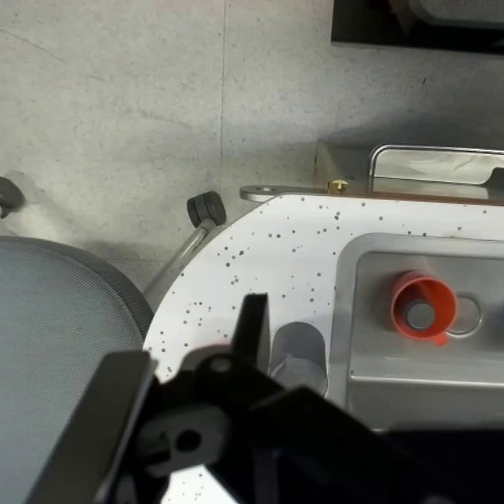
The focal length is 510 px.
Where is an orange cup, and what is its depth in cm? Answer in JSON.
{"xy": [421, 288], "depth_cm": 44.7}
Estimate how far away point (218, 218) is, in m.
0.914
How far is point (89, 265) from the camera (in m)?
0.521
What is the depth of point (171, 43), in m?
0.880
